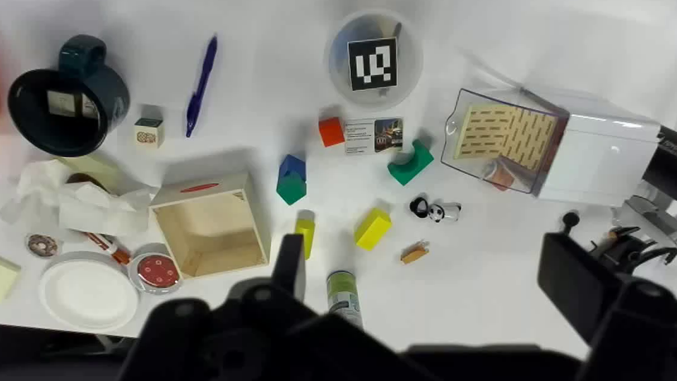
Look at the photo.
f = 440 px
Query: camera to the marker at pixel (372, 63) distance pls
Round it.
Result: Roughly 20 inches from the viewpoint.
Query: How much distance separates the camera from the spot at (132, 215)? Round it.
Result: I'd estimate 25 inches.
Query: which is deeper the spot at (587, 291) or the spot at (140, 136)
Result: The spot at (140, 136) is further.
